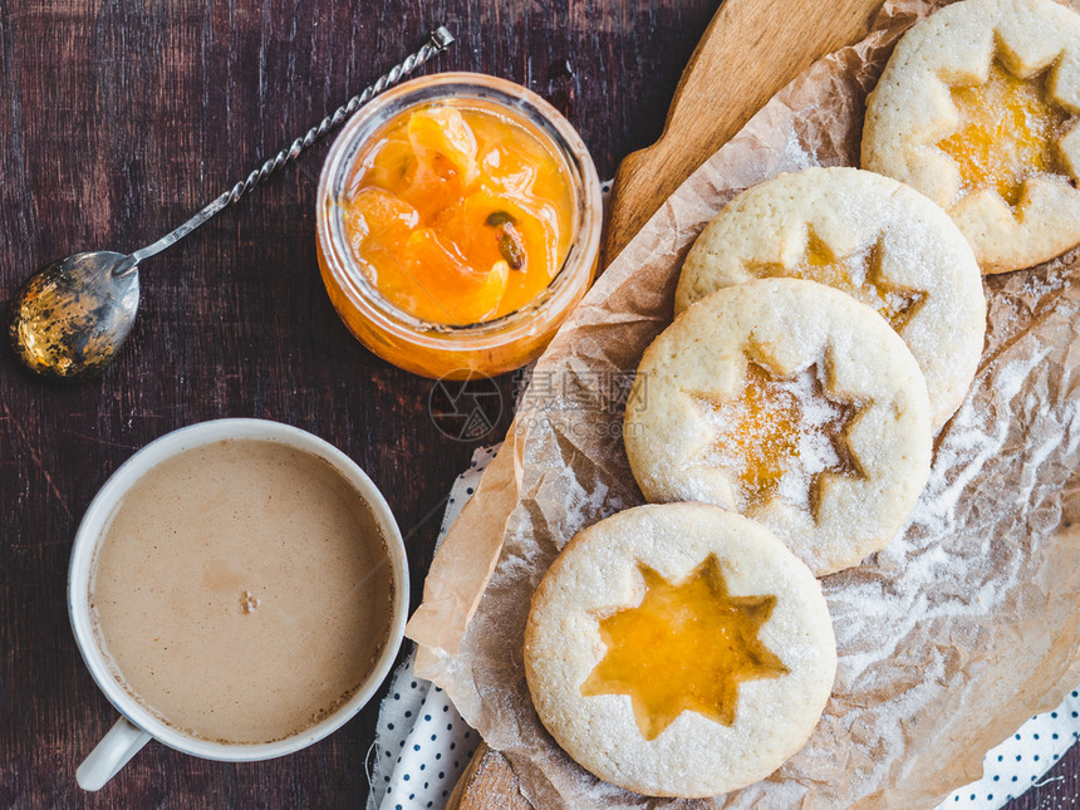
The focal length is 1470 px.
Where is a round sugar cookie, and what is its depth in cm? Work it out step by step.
Location: (857, 263)
Opposite edges: (726, 207), (985, 318)
Span in the image = √((985 - 726)² + (318 - 207)²) = 282 px
Actual span ≈ 7.4 cm
Distance from the camera = focal length × actual span / span in the image = 1470 × 7.4 / 282 = 38.6 cm
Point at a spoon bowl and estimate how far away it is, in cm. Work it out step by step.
Location: (74, 314)
Opposite edges: (25, 366), (128, 256)
Span in the image = √((128 - 25)² + (366 - 256)²) = 151 px
Actual span ≈ 4.2 cm
Distance from the camera = focal length × actual span / span in the image = 1470 × 4.2 / 151 = 40.9 cm
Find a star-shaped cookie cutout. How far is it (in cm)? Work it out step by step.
Location: (685, 648)
Opposite edges: (582, 693), (775, 603)
Span in the image = √((775 - 582)² + (693 - 603)²) = 213 px
Actual span ≈ 5.5 cm
Distance from the camera = focal length × actual span / span in the image = 1470 × 5.5 / 213 = 38.0 cm
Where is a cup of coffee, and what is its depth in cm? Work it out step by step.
Location: (234, 593)
Opposite edges: (91, 789), (339, 452)
Span in the image = √((339 - 91)² + (789 - 452)²) = 418 px
Actual span ≈ 10.8 cm
Distance from the camera = focal length × actual span / span in the image = 1470 × 10.8 / 418 = 38.0 cm
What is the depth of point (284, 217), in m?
0.42
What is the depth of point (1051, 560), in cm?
40.7
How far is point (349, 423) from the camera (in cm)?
41.9
